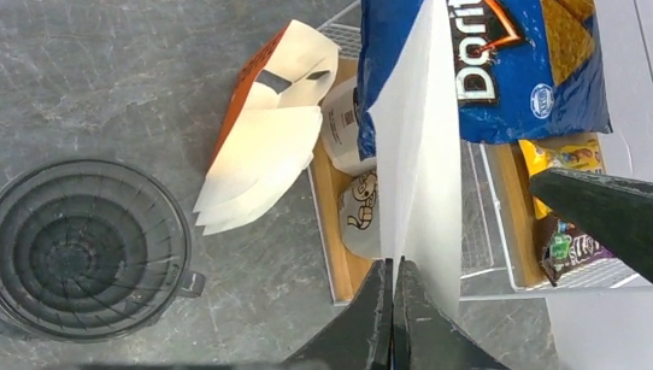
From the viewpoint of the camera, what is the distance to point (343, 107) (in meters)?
0.57

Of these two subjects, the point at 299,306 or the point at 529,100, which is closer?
the point at 529,100

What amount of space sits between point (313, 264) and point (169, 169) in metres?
0.18

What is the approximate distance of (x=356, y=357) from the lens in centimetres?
8.0

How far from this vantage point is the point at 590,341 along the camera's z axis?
0.82 metres

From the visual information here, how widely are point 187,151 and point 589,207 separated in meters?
0.44

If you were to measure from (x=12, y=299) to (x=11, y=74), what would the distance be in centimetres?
25.1

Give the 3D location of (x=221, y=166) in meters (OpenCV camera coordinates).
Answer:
(-0.097, -0.017, 0.512)

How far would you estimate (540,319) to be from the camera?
81.0 cm

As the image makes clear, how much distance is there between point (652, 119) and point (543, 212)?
0.614 feet

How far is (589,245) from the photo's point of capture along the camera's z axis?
42.7 cm

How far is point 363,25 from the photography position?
0.47m

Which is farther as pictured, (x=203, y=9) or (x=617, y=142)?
(x=203, y=9)

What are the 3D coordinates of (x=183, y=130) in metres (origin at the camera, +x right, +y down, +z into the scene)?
(-0.138, -0.053, 0.539)

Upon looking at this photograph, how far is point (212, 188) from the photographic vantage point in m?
0.52

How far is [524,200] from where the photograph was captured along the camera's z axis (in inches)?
16.40

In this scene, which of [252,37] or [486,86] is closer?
[486,86]
